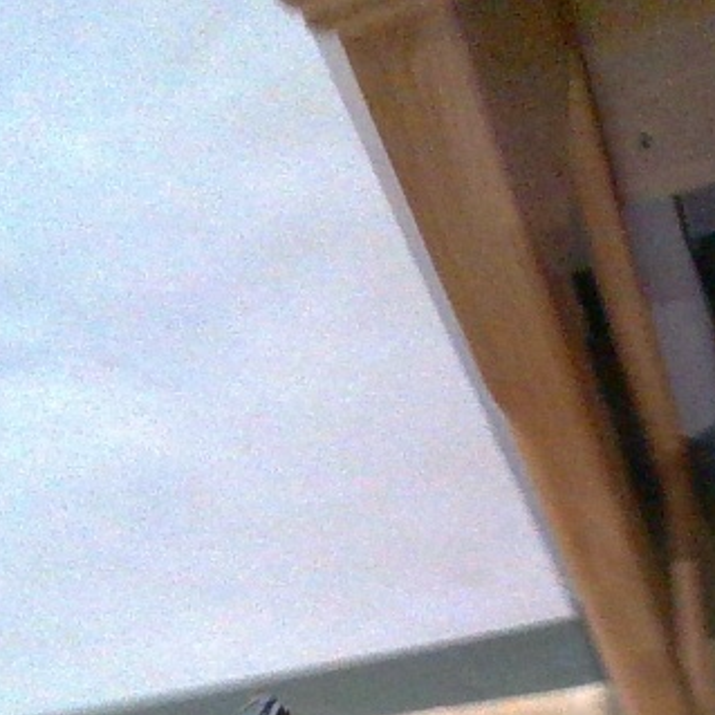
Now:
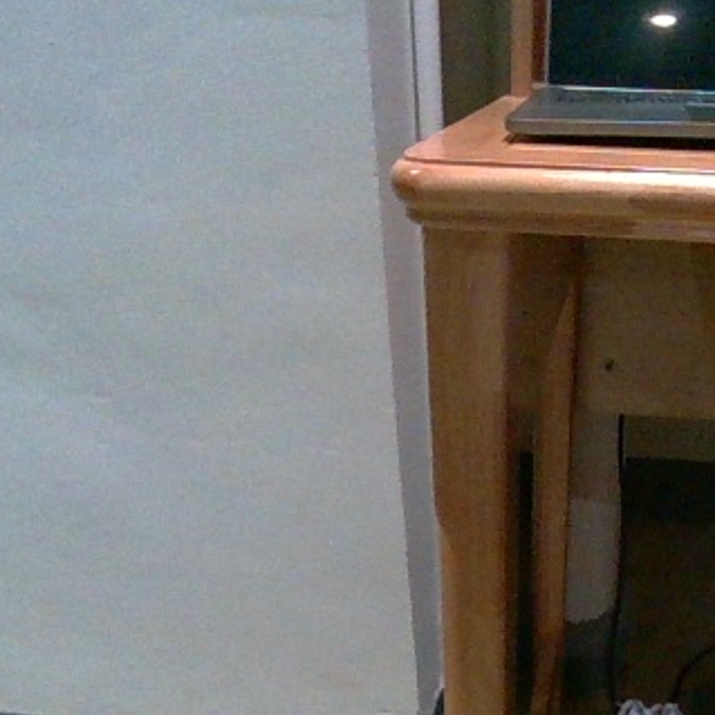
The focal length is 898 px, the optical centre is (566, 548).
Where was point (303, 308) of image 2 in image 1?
[282, 196]
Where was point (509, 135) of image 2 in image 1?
out of view
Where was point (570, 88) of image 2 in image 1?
out of view
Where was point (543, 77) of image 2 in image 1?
out of view
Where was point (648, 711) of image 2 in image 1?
on the gripper
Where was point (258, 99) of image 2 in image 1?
out of view
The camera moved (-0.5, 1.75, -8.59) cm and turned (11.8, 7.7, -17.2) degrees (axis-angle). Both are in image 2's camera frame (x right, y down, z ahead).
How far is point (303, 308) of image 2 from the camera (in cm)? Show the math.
In image 1: (282, 196)
Lens distortion: small
Without the rotation = (282, 196) rotated by (-11.8, -7.7, 17.2) degrees = (258, 301)
Parallax in x = 258 − 303 = -45 px
Pixels from centre = 258 − 566 = -308 px
Depth = (focal length × move right − pixels from centre × move ahead) / parallax = (898 × (-0.5) − (-308) × (-8.59)) / (-45) = (-449 − 2645.72) / (-45) = -3094.72 / (-45) = 68.8 cm
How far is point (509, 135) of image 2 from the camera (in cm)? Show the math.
In image 1: out of view, so can't triangulate
Depth ≈ 40.6 cm
